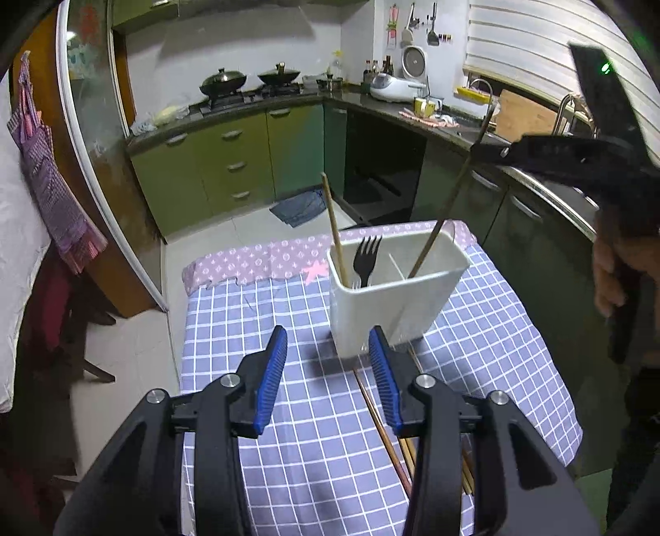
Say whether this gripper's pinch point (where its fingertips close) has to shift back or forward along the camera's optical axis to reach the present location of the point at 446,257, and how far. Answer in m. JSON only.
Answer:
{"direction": "forward", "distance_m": 0.139}

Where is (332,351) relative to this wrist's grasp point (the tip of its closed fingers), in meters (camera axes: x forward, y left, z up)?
(0.208, -0.007, -0.076)

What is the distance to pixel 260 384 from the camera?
80mm

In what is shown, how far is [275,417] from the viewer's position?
0.27 metres

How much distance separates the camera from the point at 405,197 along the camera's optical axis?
1.17 m

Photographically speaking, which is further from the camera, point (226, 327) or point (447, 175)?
point (447, 175)

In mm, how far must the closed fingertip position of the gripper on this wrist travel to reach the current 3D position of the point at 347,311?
107

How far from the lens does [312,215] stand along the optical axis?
175.5cm

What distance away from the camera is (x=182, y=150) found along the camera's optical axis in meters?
1.19

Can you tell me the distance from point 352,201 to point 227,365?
149.4cm

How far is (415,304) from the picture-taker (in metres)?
0.26

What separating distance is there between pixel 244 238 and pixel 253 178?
41.5 cm

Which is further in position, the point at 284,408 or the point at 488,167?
the point at 488,167

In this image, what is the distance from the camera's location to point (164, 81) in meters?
1.14

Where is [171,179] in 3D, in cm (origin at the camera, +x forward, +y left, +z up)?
(127.7, 95.8, 56.2)

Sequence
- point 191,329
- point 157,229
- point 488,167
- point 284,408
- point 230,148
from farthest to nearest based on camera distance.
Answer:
point 157,229
point 230,148
point 488,167
point 191,329
point 284,408

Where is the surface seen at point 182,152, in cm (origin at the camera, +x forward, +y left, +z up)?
(119.9, 85.4, 70.1)

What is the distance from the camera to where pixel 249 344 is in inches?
13.58

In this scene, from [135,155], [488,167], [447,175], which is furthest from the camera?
[135,155]

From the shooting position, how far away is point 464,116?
1097mm

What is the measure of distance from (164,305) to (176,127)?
1006 mm

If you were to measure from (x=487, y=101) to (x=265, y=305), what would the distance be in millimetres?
1483

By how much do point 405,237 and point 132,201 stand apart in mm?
1448

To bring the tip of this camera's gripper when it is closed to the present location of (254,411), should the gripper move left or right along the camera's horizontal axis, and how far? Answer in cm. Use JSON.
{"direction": "left", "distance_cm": 2.2}

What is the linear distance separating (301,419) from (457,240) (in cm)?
46.2

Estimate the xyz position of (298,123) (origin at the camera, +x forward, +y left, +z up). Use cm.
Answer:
(144.9, 18.7, 95.9)
